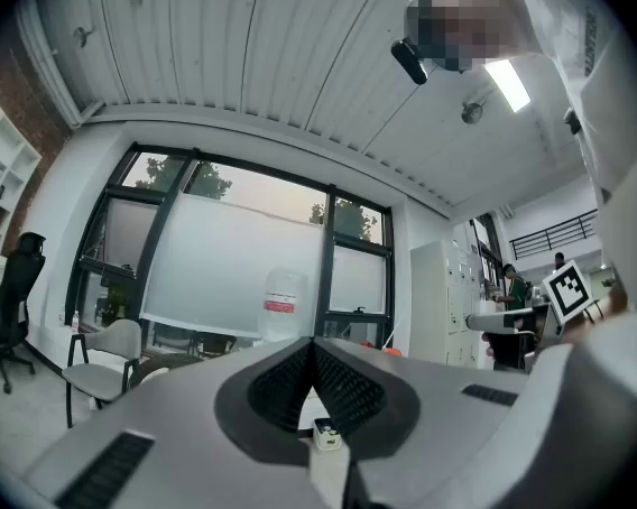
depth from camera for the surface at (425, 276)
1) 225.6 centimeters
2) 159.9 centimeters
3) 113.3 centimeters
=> 2)
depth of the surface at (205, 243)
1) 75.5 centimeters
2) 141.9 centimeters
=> 2)
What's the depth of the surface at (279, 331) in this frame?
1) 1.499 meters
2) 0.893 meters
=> 2)
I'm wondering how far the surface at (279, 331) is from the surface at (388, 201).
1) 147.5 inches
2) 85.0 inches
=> 2)
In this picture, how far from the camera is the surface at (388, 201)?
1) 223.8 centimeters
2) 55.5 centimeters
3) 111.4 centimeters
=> 1)
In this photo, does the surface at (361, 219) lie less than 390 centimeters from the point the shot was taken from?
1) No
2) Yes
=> 2)
